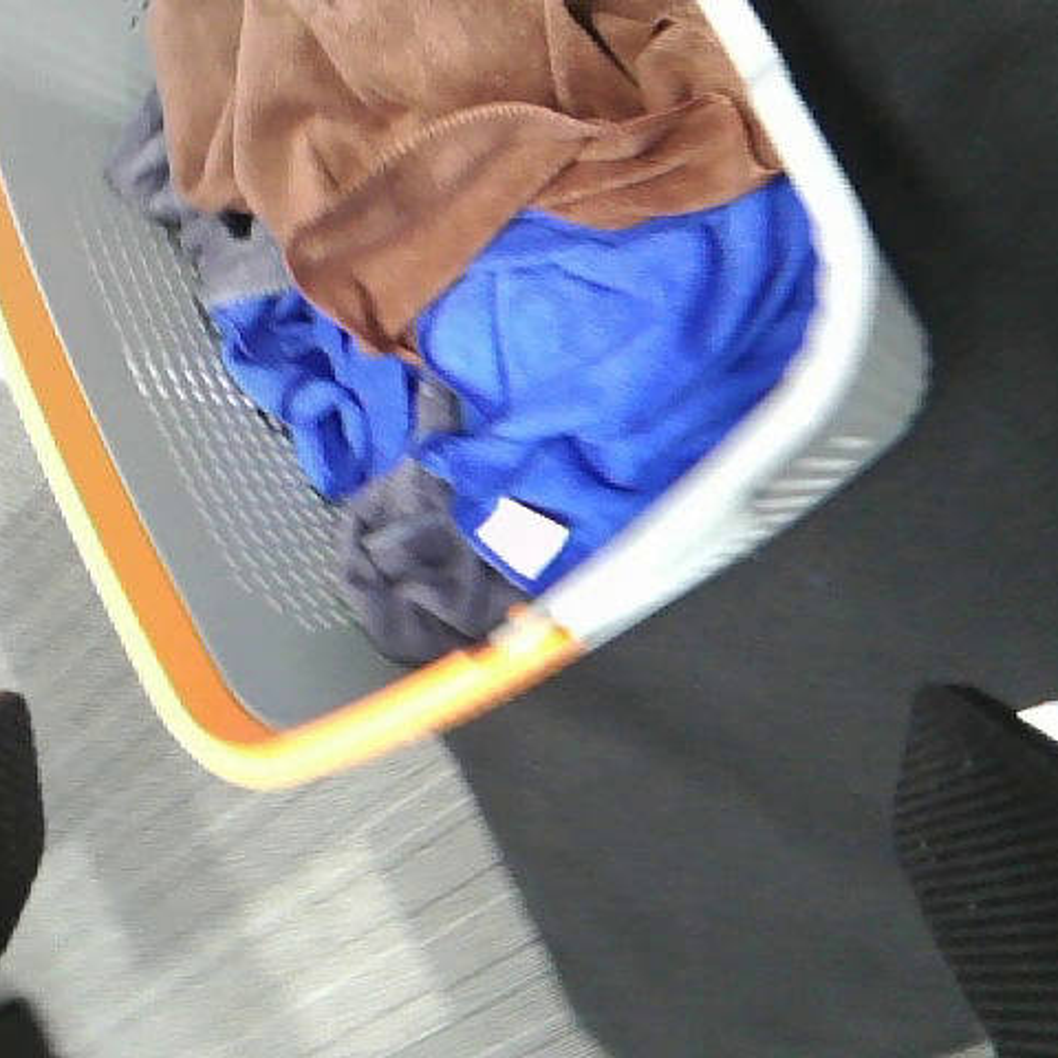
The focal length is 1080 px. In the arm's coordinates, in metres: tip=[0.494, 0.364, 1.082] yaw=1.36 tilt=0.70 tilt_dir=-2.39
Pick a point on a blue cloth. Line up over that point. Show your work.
Blue cloth: at (629, 355)
Spot straight below the gripper: (976, 584)
Error right in the picture ≈ -0.106 m
Error up in the picture ≈ 0.083 m
Picture right, in the arm's axes = (cos(yaw), sin(yaw)) = (cos(1.36), sin(1.36)) = (0.209, 0.978)
Picture up, in the arm's axes = (-sin(yaw), cos(yaw)) = (-0.978, 0.209)
Move = error right × picture right + error up × picture up = -0.106 × (0.209, 0.978) + 0.083 × (-0.978, 0.209) = (-0.103, -0.086) m
New position = tip + move = (0.494, 0.364) + (-0.103, -0.086) = (0.391, 0.278) m
Distance to move = √((-0.103)² + (-0.086)²) = 0.134 m
Lined up to begin with (within 0.02 m)? 0.134 ≥ 0.02, so no
